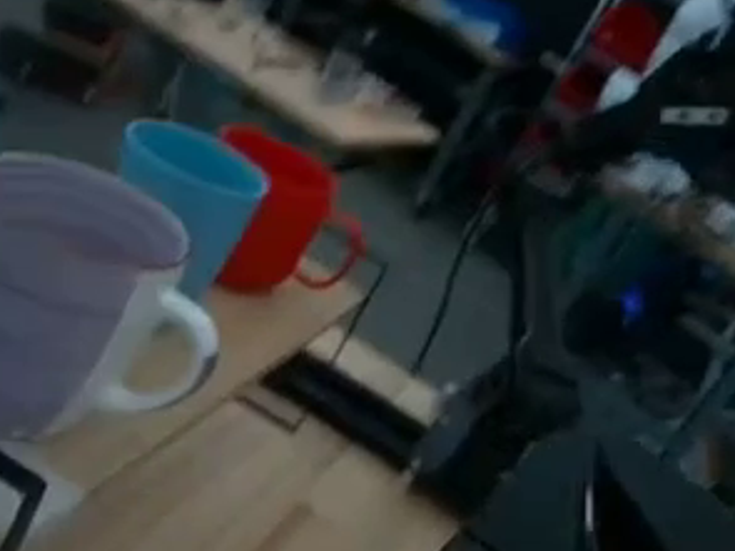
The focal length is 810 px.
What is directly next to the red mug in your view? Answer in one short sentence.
The blue cup is next to the red mug.
What distance separates the mug near x=48, y=297 from the camera?
34 centimeters
Estimate the camera's range to the spot at x=387, y=205.
385 centimeters
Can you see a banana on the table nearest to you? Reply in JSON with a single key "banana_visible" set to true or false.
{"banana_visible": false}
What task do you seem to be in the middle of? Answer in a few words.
Handling or arranging cups
What's the z-distance of the spot at x=482, y=78 from the camera?
383 centimeters
Find the depth of the spot at x=636, y=46.
377 centimeters
